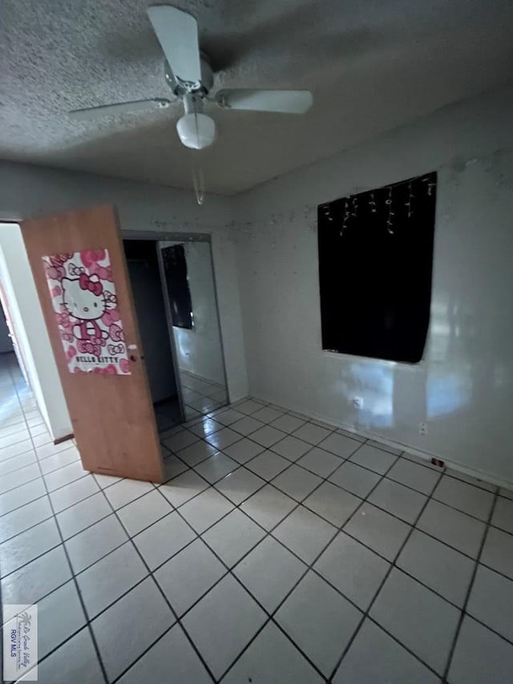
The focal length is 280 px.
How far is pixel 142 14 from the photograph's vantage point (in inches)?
36.9

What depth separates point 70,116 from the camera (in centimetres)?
109

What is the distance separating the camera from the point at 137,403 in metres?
2.01

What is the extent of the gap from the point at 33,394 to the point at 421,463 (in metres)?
4.91

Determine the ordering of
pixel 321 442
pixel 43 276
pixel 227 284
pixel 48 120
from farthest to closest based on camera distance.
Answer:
pixel 227 284 > pixel 321 442 > pixel 43 276 > pixel 48 120

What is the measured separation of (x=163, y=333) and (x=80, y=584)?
2.32m

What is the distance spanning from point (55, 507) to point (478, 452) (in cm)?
297

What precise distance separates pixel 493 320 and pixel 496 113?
116 cm

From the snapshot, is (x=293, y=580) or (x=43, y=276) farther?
(x=43, y=276)

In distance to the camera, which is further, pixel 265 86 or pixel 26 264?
pixel 26 264

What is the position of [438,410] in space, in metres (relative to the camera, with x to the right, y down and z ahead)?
(1.34, 0.51, 2.05)

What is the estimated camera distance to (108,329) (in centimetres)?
192

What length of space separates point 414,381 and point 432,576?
1190mm

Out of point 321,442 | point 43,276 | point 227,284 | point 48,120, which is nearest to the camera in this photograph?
point 48,120

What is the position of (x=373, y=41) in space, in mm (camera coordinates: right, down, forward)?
(481, -1230, 1138)

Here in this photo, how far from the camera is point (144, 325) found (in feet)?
10.6

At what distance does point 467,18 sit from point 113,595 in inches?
115

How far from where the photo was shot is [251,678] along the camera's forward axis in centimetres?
106

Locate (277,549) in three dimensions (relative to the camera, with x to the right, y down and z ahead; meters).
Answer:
(0.12, 1.15, 1.54)

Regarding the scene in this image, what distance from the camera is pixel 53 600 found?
1375 mm

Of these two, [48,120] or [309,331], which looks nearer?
[48,120]

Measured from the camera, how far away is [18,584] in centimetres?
146

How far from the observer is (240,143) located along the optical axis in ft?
6.31
